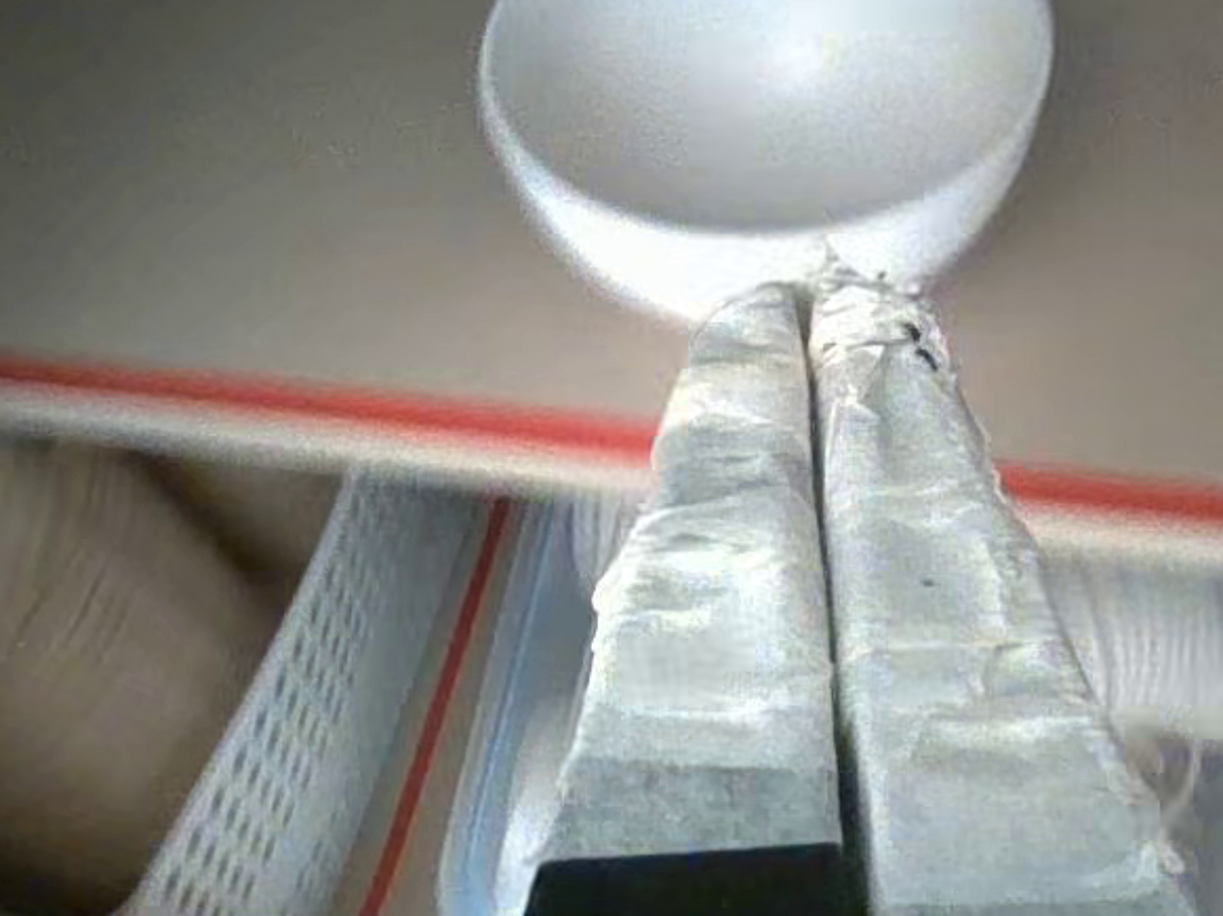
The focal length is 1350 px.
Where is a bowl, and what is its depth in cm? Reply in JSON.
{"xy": [767, 30], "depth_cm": 34.5}
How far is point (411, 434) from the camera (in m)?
0.310
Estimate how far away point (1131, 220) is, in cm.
32.3
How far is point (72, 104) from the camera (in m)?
0.381
